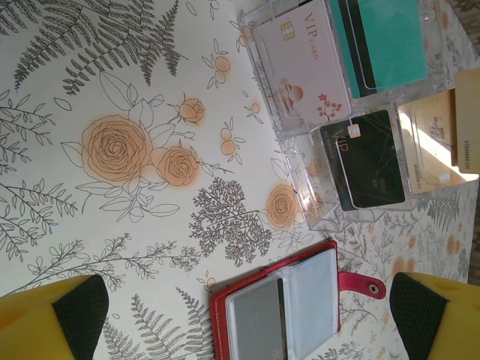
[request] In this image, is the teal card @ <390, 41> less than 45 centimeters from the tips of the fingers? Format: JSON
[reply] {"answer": true}
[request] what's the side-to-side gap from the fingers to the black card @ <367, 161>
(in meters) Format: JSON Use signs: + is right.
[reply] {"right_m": 0.104}
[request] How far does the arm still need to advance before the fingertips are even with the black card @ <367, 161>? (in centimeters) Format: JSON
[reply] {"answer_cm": 16.2}
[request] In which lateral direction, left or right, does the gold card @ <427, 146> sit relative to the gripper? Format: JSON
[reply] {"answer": "right"}
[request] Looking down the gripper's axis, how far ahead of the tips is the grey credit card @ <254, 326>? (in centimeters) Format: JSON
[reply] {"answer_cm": 9.0}
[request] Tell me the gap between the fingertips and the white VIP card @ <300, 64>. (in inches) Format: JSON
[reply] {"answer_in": 7.1}
